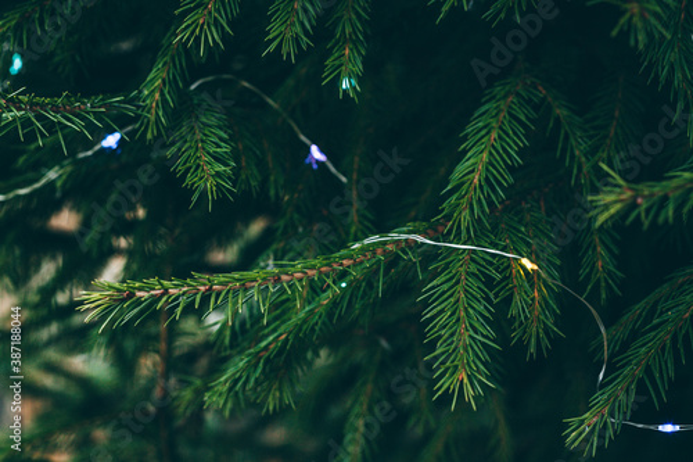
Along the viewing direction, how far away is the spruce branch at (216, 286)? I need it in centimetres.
Close to 31.3 centimetres.

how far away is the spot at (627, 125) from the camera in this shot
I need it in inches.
Estimated at 14.2 inches.

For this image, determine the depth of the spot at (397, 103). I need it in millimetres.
436 millimetres or so.

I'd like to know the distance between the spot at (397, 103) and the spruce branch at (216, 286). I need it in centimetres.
It comes to 19.4 centimetres.

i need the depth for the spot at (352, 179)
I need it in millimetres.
I'd say 415 millimetres.

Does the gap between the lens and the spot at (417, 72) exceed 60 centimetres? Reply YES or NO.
NO

